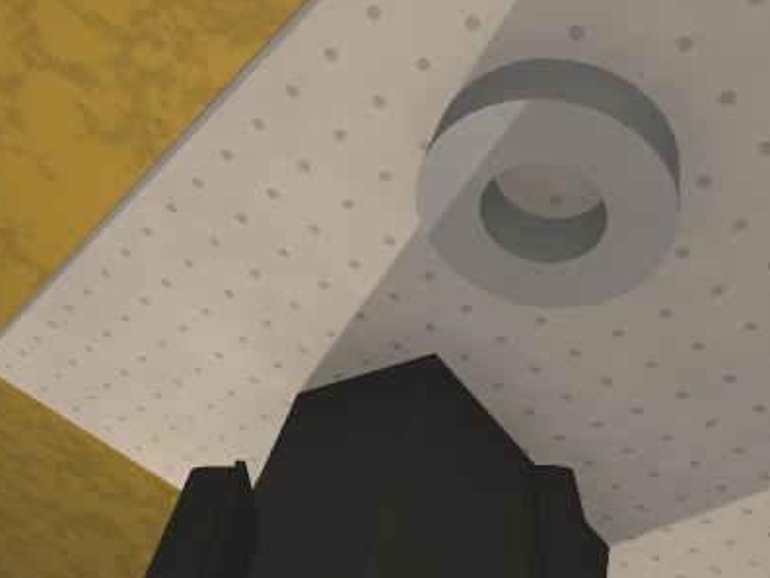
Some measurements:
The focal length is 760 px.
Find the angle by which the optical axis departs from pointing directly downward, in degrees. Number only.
48

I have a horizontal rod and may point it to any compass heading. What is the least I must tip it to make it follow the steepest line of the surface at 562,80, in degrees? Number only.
90

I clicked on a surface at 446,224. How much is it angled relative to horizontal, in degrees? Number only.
0

